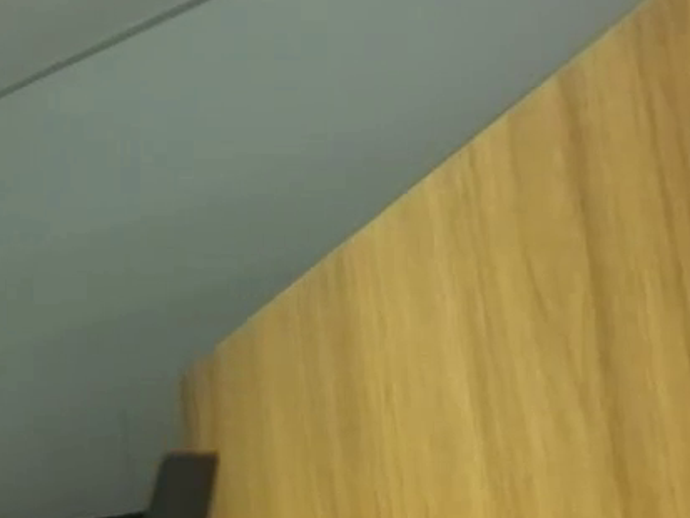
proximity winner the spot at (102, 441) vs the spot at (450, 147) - the spot at (450, 147)
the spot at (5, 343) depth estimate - 115.4 centimetres
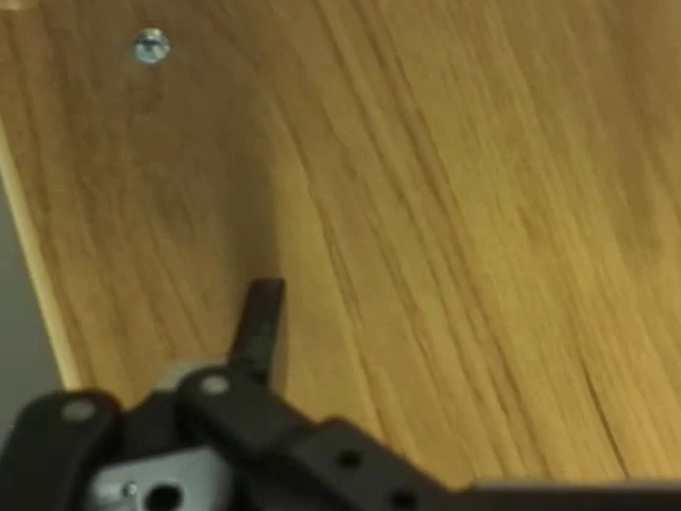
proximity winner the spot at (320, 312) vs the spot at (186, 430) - the spot at (186, 430)
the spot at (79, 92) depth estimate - 15.9 centimetres
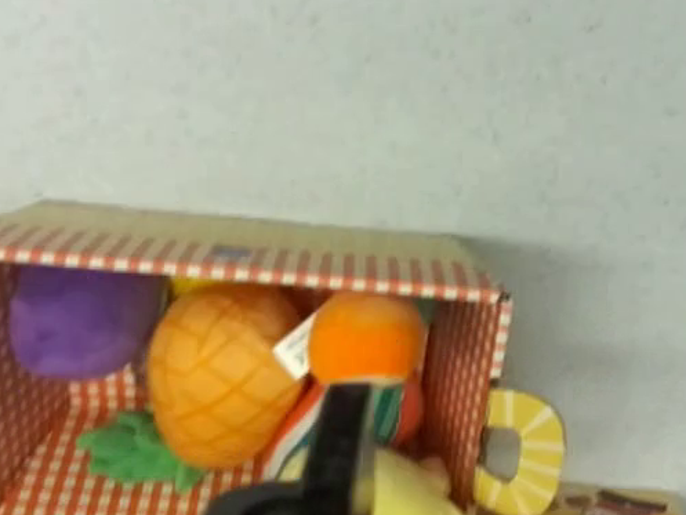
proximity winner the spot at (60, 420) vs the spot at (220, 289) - the spot at (220, 289)
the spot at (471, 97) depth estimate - 52.2 centimetres
